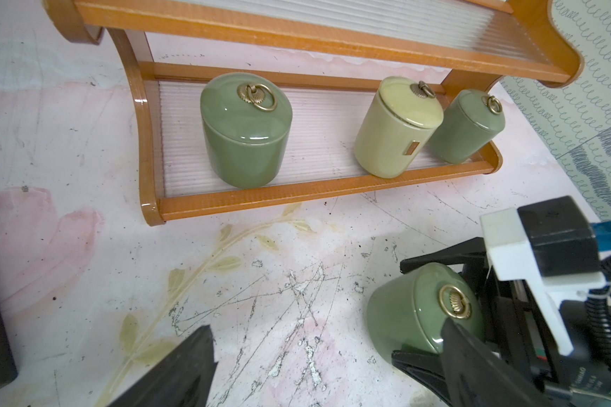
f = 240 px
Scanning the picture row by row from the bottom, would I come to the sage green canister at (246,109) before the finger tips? No.
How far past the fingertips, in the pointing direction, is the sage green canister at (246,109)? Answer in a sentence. The along-axis distance from the fingertips to the sage green canister at (246,109) works out to 13.6 centimeters.
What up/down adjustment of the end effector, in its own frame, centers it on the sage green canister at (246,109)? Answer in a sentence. The up/down offset of the sage green canister at (246,109) from the tool axis, in the gripper's own frame, is 6.7 centimeters up.
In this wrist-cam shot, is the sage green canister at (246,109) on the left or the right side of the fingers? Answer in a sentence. The lateral correction needed for the sage green canister at (246,109) is to the left.
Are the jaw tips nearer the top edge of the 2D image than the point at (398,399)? Yes.
